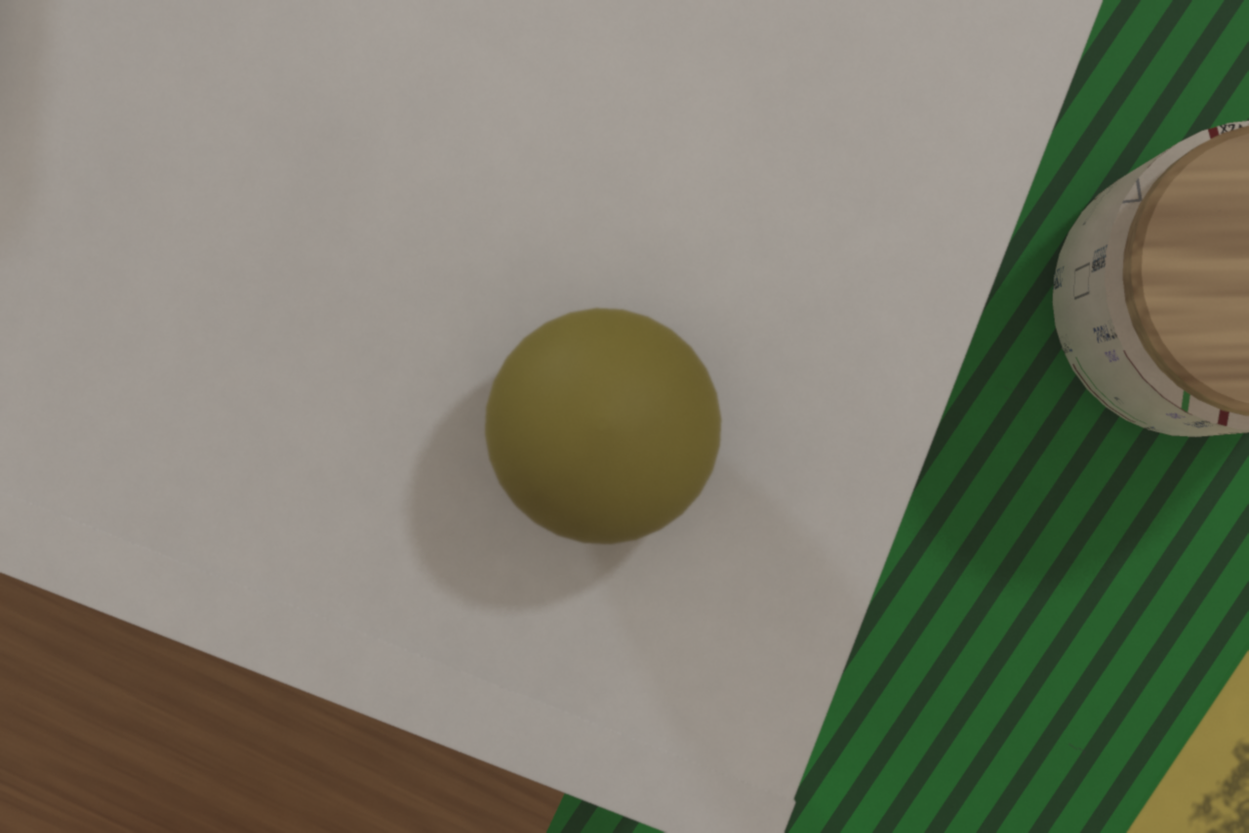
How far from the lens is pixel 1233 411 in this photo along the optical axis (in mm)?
637

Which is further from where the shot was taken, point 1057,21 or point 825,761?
point 825,761

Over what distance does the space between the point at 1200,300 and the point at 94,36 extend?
0.274 meters

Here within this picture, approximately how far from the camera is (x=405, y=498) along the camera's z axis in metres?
0.479

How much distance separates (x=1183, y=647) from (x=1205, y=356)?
0.421 ft

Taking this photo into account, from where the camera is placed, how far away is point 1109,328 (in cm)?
65.5

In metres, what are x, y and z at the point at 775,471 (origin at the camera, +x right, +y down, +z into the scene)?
(0.026, 0.010, 0.479)

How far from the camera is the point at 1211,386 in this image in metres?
0.629

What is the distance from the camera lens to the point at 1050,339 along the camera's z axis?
2.409 ft

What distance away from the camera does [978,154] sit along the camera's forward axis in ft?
1.578

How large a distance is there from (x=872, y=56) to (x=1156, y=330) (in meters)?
0.174

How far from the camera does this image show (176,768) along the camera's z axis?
73.1cm

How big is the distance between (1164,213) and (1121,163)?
10.8 cm

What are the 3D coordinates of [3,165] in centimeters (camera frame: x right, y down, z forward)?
(-10.9, -4.4, 48.1)

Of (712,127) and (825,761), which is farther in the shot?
(825,761)

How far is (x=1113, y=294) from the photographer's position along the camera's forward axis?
0.648 metres

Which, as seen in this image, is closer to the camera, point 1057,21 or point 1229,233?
point 1057,21
